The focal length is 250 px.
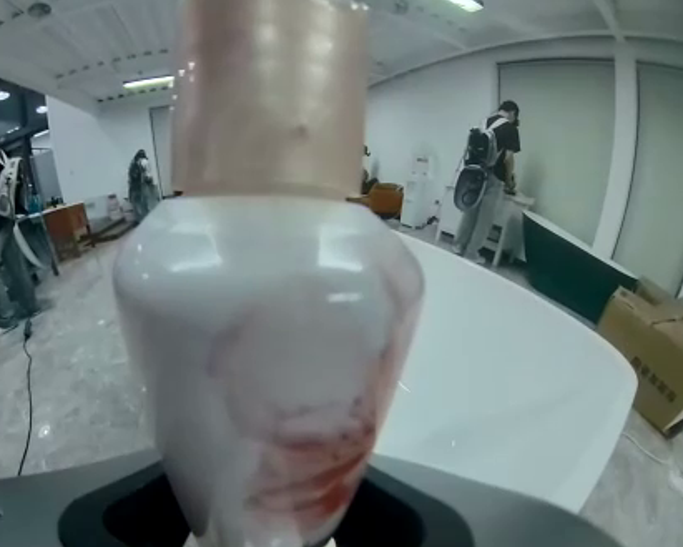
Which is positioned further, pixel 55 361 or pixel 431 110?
pixel 431 110

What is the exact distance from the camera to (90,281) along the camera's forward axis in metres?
1.722

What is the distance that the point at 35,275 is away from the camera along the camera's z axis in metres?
1.601

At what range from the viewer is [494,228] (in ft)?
9.664

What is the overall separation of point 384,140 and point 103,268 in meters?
5.187

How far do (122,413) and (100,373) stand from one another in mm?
352

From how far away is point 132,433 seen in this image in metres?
0.594

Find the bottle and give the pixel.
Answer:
[265, 336]

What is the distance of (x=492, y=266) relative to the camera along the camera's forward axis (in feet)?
9.468

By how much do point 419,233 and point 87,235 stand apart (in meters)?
5.264

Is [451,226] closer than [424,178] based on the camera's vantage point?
Yes

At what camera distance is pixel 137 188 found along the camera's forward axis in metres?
4.008

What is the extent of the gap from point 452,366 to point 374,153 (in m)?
5.322

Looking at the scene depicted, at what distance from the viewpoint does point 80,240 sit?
257.7 cm

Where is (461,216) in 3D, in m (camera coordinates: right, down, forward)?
(1.534, -0.738, 3.292)

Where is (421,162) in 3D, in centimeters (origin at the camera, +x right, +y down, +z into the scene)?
(130.3, -176.6, 407.5)

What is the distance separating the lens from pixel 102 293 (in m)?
1.523

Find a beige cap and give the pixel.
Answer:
(273, 80)

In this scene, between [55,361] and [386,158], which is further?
[386,158]
